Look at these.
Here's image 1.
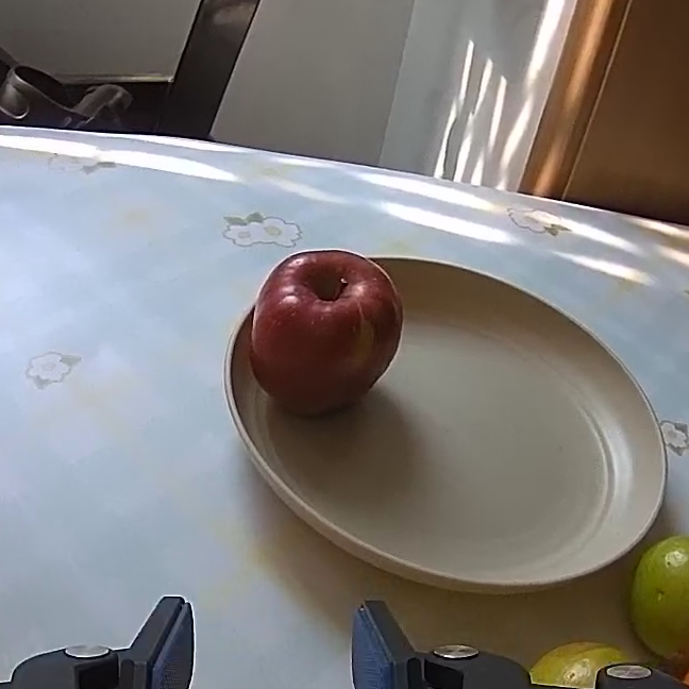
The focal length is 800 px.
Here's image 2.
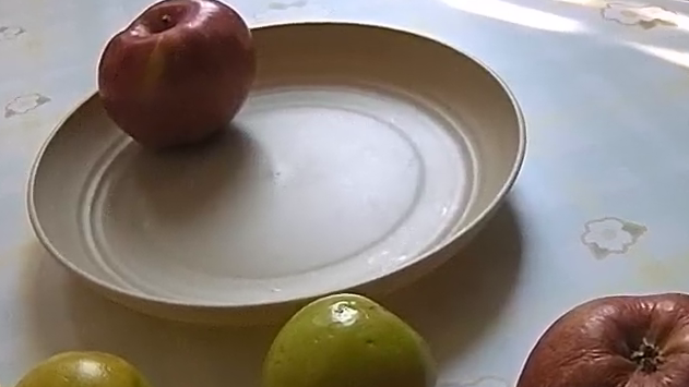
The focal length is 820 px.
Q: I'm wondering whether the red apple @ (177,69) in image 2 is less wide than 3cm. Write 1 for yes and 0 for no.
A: 0
